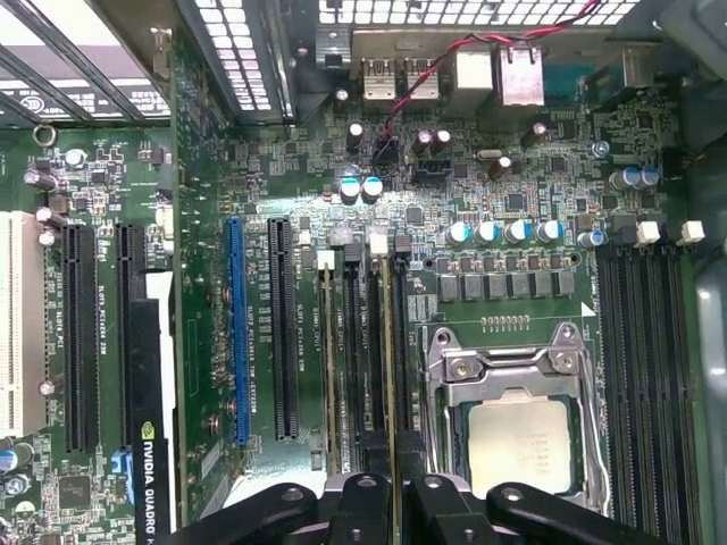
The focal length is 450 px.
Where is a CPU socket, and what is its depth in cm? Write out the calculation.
Position in the image: (523, 430)
Edge pixels: (424, 423), (596, 417)
Span in pixels = √((596 − 424)² + (423 − 417)²) = 172 px
Actual span ≈ 7.5 cm
Distance = focal length × actual span / span in pixels = 450 × 7.5 / 172 = 19.6 cm
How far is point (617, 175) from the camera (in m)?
0.200
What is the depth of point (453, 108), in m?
0.190
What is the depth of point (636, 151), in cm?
20.6
